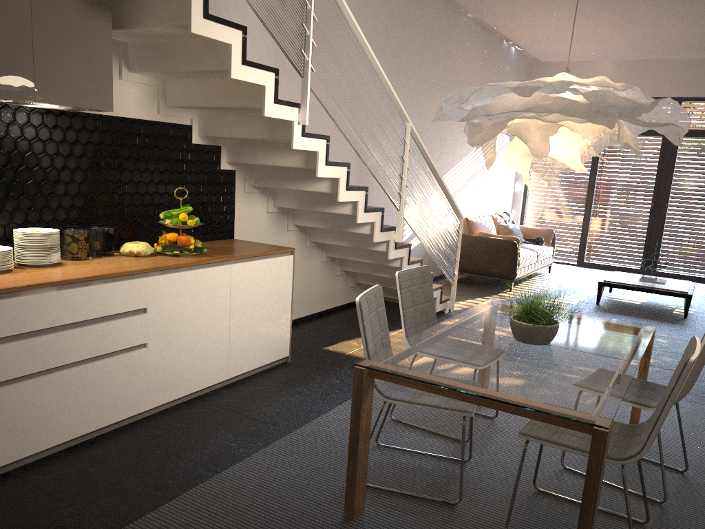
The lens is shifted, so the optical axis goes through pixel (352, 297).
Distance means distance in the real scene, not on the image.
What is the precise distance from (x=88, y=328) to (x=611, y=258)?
9.67m

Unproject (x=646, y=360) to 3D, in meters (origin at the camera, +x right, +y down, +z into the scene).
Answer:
(1.70, 0.36, 3.53)

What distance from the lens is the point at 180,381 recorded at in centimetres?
372

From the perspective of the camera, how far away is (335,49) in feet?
13.0

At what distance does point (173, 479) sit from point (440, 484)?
129cm

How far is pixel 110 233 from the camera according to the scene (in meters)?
3.62

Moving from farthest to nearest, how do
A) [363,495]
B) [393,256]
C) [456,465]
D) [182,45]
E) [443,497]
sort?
[393,256], [182,45], [456,465], [443,497], [363,495]

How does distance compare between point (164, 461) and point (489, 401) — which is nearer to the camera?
point (489, 401)

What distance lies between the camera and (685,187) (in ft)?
32.7

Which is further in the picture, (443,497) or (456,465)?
(456,465)

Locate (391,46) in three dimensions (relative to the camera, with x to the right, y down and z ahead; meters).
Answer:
(0.41, -2.67, 6.47)

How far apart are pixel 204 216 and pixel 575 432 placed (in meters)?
3.01

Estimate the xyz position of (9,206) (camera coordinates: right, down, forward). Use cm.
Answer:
(-182, -48, 325)

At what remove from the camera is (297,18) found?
3.58 metres

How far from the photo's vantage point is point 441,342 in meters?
2.92

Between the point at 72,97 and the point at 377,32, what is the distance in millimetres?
3908

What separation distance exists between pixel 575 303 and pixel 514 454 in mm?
4763

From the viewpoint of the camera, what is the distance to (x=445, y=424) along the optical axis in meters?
3.73

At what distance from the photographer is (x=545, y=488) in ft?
9.98

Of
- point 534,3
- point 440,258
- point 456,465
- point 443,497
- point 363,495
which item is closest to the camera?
point 363,495

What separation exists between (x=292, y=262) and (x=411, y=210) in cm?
136

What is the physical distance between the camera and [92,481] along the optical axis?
2.84m

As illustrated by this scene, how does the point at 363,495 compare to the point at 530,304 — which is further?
the point at 530,304
